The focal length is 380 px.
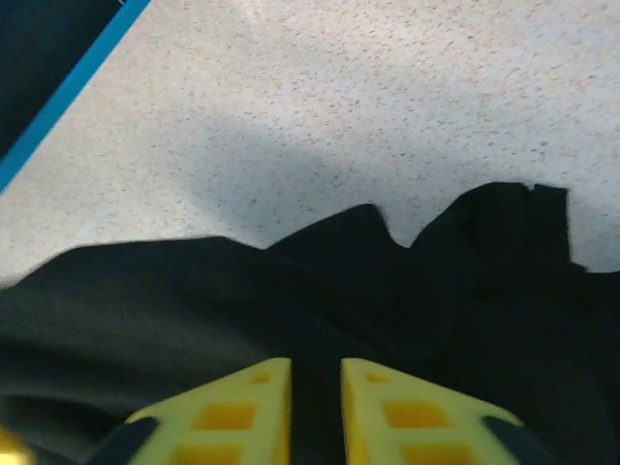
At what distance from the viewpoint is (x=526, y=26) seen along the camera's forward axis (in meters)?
0.339

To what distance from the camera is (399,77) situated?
368 millimetres

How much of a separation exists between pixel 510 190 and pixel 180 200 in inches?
12.55

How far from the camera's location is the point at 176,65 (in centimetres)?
50.3

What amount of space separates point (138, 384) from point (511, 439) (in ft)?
0.420

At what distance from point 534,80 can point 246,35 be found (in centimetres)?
33.5

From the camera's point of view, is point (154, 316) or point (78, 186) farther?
point (78, 186)

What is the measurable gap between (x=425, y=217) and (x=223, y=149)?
0.765ft

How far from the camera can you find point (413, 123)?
345mm

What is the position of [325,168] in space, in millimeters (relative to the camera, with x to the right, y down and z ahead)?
(13, -65, 361)

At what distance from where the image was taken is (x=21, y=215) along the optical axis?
1.664ft

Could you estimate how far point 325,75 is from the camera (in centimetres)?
40.3

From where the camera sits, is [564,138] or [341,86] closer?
[564,138]

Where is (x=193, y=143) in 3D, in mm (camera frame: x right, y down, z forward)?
(-137, -107, 438)

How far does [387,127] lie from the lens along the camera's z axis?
353mm

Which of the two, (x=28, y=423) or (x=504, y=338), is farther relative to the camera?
(x=504, y=338)

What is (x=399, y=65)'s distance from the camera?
374 millimetres
